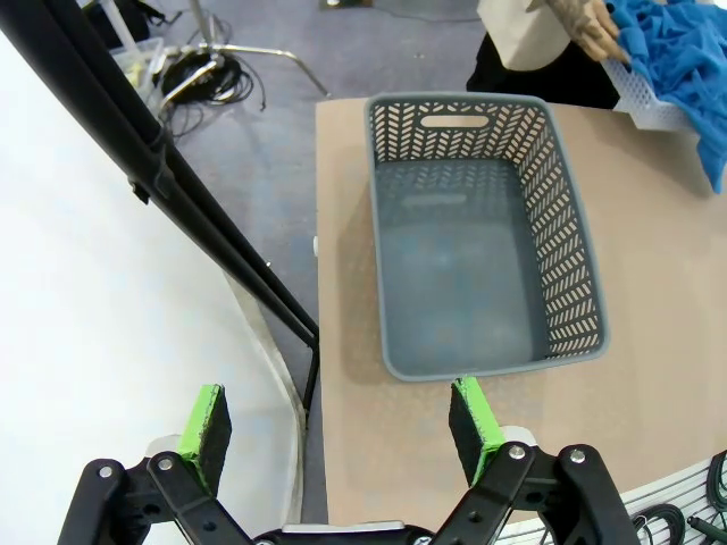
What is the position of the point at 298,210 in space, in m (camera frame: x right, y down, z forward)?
(-0.236, -0.235, 1.476)

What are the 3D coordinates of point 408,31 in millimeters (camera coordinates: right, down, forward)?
(216, -1164, 1725)

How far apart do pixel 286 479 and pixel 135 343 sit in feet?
2.43

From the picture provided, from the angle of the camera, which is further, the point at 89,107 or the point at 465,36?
the point at 465,36

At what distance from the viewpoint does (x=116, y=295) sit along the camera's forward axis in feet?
1.84

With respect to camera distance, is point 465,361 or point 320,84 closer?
point 465,361

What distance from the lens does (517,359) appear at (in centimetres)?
46.4

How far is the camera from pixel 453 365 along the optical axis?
463mm

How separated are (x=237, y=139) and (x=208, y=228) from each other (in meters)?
1.34

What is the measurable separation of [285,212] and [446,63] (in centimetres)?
100.0

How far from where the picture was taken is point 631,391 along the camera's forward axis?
0.45 m

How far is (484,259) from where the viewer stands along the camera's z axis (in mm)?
499

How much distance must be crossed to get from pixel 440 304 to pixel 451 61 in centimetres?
157.8

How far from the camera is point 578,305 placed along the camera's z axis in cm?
39.8

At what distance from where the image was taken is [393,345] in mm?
470

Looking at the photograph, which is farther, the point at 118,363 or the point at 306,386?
the point at 306,386

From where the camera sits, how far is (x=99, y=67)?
0.19 meters
